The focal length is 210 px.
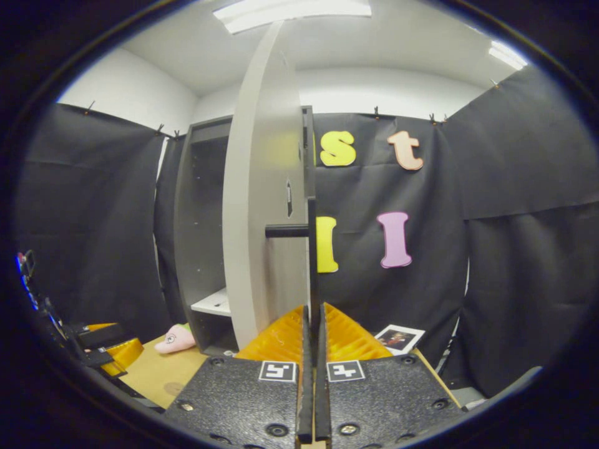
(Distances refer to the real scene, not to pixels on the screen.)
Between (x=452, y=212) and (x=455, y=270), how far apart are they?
288 mm

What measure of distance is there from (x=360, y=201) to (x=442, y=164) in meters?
0.449

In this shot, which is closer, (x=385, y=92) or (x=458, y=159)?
(x=458, y=159)

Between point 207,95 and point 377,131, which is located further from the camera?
point 207,95

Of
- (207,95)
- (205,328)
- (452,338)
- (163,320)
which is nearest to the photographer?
(205,328)

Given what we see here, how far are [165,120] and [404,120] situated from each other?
1.702 meters

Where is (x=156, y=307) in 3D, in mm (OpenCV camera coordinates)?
(-809, 516, 826)

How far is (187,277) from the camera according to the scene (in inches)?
16.40

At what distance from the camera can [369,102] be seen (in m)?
0.855

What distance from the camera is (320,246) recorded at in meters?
0.817

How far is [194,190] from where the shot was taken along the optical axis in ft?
1.487

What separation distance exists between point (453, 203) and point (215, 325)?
1031 mm

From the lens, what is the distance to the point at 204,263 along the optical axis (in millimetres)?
485

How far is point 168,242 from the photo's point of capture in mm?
876

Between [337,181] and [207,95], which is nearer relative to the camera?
[337,181]

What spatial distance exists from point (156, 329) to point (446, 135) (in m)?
1.930

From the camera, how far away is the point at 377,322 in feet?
2.397

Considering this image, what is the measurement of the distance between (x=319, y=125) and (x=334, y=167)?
27.2 cm

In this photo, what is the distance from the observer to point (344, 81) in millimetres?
930

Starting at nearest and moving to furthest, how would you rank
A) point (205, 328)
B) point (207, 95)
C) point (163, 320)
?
point (205, 328) → point (163, 320) → point (207, 95)

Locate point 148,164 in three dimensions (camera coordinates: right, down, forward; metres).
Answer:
(-0.866, -0.389, 0.866)

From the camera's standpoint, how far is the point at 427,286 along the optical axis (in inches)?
27.14

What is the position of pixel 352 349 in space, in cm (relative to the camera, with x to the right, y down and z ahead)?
(2.4, 6.5, 7.3)
